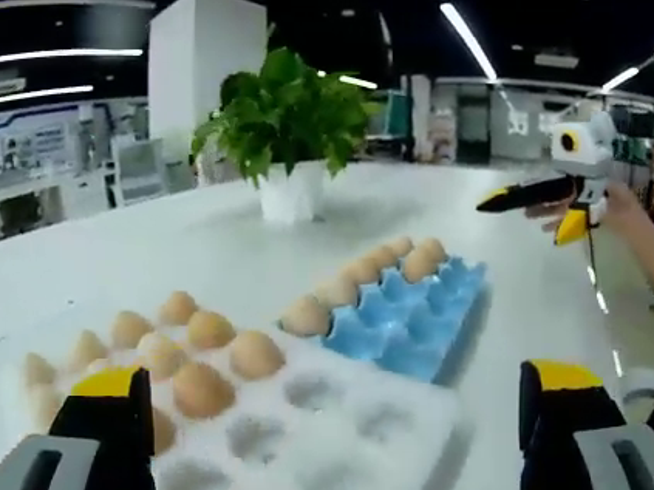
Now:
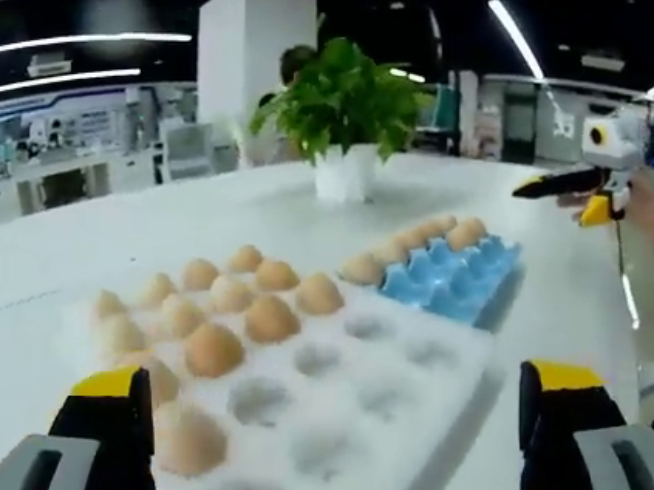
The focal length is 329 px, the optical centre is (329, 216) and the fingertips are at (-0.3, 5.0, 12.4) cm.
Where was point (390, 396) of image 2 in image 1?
[341, 471]
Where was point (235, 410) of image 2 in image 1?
out of view
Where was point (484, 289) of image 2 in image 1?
[446, 328]
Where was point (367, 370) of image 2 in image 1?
[312, 443]
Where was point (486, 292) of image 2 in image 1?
[448, 333]
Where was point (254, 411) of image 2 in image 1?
out of view
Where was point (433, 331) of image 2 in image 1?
[386, 391]
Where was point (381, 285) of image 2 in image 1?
[327, 333]
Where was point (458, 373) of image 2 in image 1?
[417, 436]
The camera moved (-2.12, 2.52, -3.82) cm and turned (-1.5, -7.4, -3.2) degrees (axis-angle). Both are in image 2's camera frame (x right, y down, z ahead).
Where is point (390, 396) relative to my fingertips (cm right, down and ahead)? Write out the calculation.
In image 1: (341, 471)
Lens distortion: too large to triangulate
Estimated depth: about 17.1 cm
Right of the camera: about 3.6 cm
Down from the camera: about 10.6 cm
From the fingertips = (right, down, depth) - fingertips = (3.6, 10.6, 17.1) - (-0.3, 5.0, 12.4) = (3.9, 5.6, 4.7) cm
Between the fingers? no
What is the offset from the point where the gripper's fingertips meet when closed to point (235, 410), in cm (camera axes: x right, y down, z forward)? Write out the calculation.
In image 1: out of view, so can't triangulate
Estimated depth: about 15.5 cm
Right of the camera: about -5.2 cm
Down from the camera: about 10.8 cm
From the fingertips = (right, down, depth) - fingertips = (-5.2, 10.8, 15.5) - (-0.3, 5.0, 12.4) = (-4.9, 5.8, 3.1) cm
Between the fingers? no
